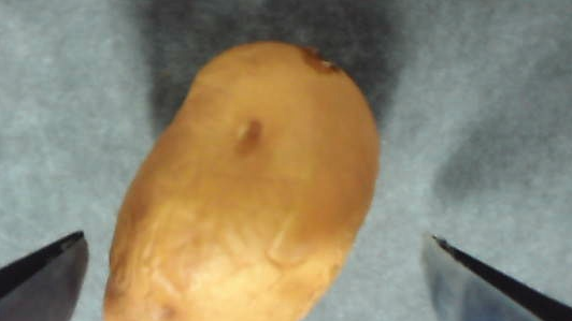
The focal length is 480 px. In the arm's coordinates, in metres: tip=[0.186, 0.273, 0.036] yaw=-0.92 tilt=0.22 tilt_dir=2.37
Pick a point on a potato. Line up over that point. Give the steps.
Potato: pixel (247, 202)
Going straight down, the gripper lands at: (263, 245)
Gap right in the picture ≈ 0.002 m
Gap up in the picture ≈ 0.027 m
Picture right, in the arm's axes = (cos(yaw), sin(yaw)) = (cos(-0.92), sin(-0.92)) = (0.606, -0.796)
Picture up, in the arm's axes = (-sin(yaw), cos(yaw)) = (0.796, 0.606)
Move = gap right × picture right + gap up × picture up = 0.002 × (0.606, -0.796) + 0.027 × (0.796, 0.606) = (0.023, 0.015) m
New position = tip + move = (0.186, 0.273) + (0.023, 0.015) = (0.209, 0.288) m
Length of the move = √(0.023² + 0.015²) = 0.027 m
Lined up already (within 0.02 m)? 0.027 ≥ 0.02, so no
